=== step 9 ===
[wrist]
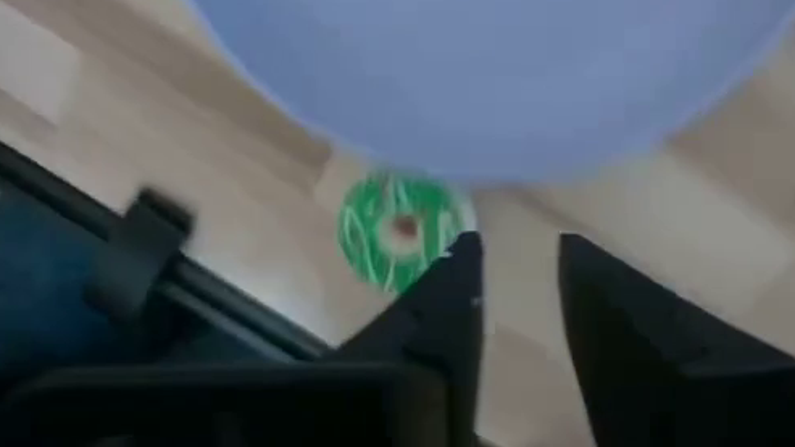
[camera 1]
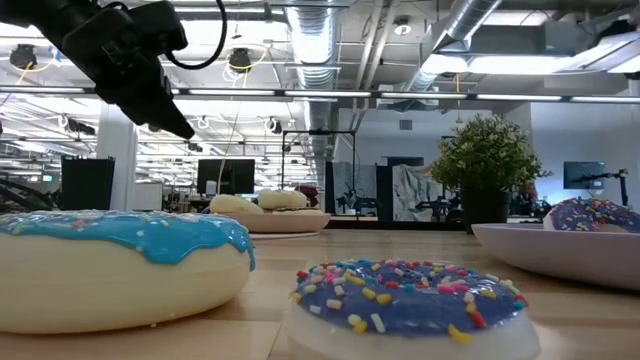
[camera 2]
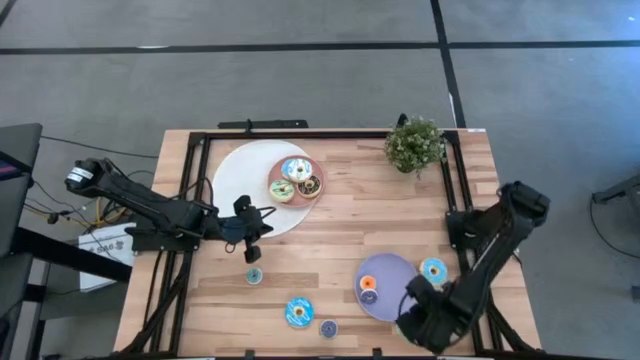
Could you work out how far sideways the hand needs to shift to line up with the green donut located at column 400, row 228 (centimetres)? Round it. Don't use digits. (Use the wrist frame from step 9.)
left: three centimetres

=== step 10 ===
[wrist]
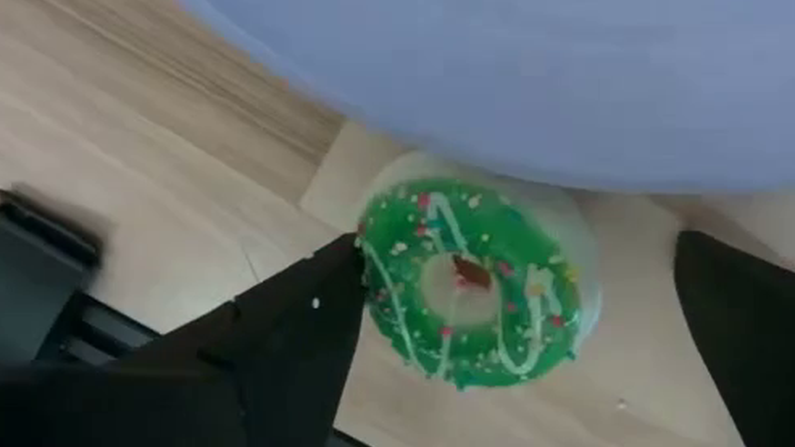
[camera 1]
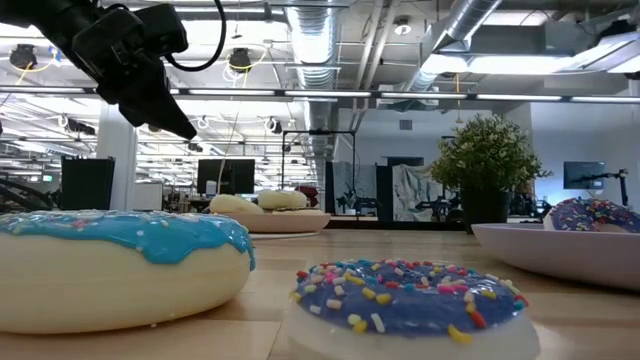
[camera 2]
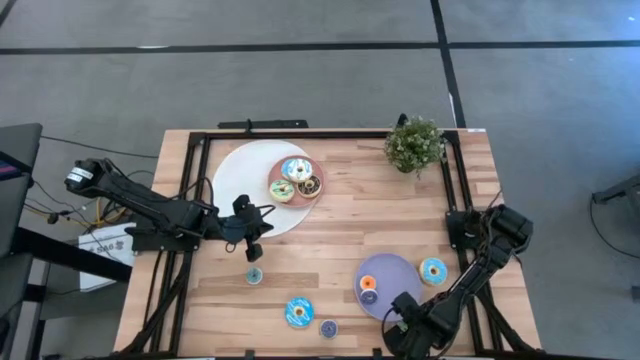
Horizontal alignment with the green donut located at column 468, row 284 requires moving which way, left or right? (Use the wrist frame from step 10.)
left

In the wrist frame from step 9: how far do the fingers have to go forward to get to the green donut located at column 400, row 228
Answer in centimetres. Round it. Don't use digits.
six centimetres

